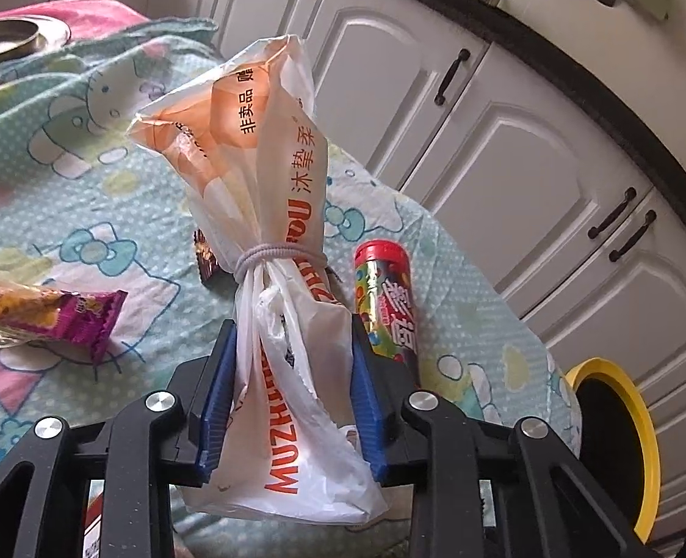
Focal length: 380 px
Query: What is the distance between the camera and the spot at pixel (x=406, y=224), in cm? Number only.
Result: 28.4
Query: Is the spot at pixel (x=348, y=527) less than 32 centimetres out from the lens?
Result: yes
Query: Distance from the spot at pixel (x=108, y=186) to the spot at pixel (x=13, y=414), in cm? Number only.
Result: 14.0
